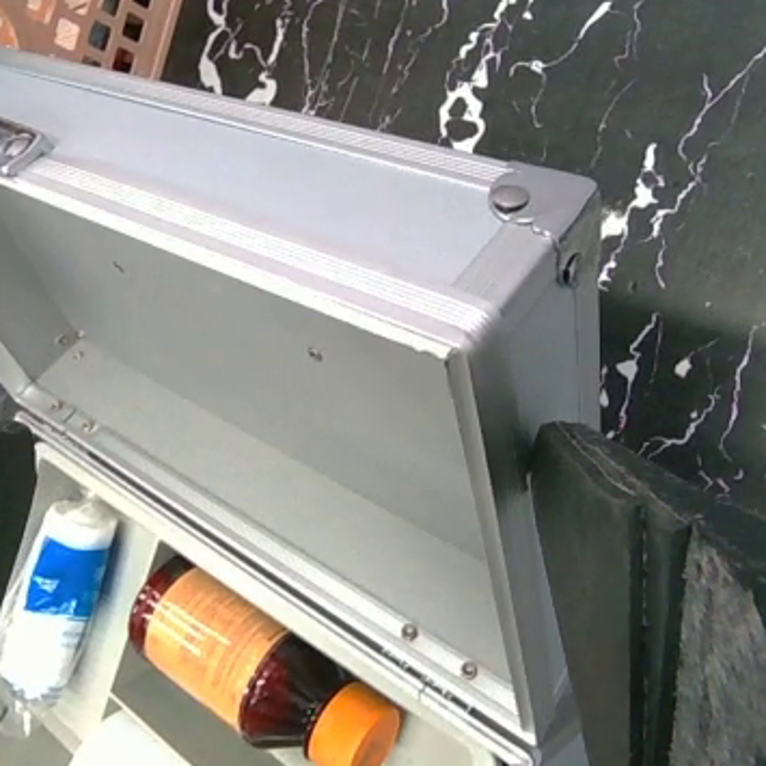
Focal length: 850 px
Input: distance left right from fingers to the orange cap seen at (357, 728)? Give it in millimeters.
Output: Right: 17 mm
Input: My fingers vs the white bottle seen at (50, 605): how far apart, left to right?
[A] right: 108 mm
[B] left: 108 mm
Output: B
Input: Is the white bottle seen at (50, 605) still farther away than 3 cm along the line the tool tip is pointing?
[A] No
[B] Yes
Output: B
